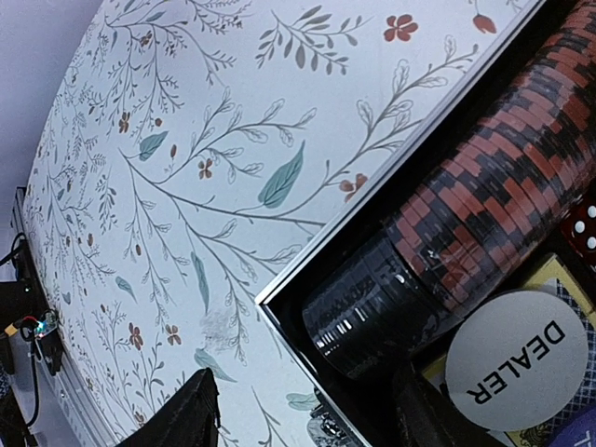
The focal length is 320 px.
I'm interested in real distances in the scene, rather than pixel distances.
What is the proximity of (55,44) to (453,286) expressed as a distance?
1.777 feet

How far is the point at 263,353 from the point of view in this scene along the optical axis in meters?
0.148

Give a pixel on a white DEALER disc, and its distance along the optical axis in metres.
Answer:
[517,358], 0.071 metres

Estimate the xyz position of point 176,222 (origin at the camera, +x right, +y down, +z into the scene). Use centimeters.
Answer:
(-7.3, 0.0, 17.9)

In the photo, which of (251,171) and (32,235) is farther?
(32,235)

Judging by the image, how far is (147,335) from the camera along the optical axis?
0.628ft

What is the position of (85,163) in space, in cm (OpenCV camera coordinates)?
(-20.0, -5.4, 24.8)

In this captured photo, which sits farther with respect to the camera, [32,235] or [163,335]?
[32,235]

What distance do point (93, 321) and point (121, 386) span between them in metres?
0.063

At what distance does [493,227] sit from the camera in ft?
0.231

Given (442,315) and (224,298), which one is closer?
(442,315)

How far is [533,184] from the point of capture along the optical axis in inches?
2.63

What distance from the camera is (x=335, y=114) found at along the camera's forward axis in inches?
5.34

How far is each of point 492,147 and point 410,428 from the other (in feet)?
0.266

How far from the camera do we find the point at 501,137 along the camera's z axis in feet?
0.233

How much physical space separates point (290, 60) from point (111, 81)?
197mm

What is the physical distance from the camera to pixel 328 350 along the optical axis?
0.092m

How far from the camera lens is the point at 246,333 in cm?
15.3
